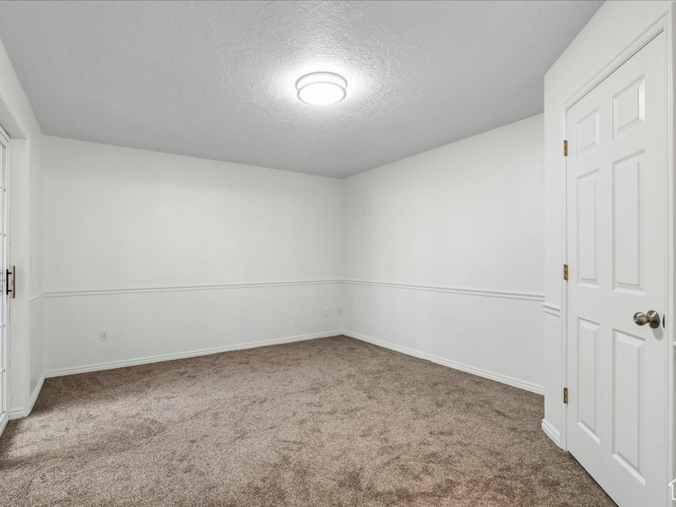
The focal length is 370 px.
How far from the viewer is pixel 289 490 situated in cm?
193

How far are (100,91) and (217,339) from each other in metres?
3.09

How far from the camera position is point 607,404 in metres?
1.93

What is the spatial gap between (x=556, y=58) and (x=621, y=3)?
654 millimetres

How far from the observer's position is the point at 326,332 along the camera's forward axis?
570 cm

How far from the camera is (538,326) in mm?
3414

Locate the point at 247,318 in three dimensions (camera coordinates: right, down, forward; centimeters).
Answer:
(-125, 89, 496)

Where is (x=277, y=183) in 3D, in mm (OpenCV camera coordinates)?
(-883, -1014, 5296)

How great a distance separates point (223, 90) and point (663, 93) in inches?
101

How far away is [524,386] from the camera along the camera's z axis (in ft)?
11.5

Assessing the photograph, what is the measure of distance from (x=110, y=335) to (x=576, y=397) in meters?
4.34

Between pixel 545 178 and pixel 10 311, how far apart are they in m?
4.02

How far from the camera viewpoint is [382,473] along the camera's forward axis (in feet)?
6.85

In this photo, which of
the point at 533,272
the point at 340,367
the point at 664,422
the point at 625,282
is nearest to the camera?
the point at 664,422

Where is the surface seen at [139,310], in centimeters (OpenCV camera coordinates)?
(-233, 67, 418)

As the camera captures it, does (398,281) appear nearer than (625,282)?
No

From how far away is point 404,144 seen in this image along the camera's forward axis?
4.17 metres

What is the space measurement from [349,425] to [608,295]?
1.82m

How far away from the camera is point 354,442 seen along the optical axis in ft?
8.02

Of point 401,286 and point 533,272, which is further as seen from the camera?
point 401,286

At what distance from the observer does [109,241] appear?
4.02 m

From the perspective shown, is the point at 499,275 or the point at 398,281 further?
the point at 398,281

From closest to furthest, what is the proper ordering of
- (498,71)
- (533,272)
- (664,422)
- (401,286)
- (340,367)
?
1. (664,422)
2. (498,71)
3. (533,272)
4. (340,367)
5. (401,286)
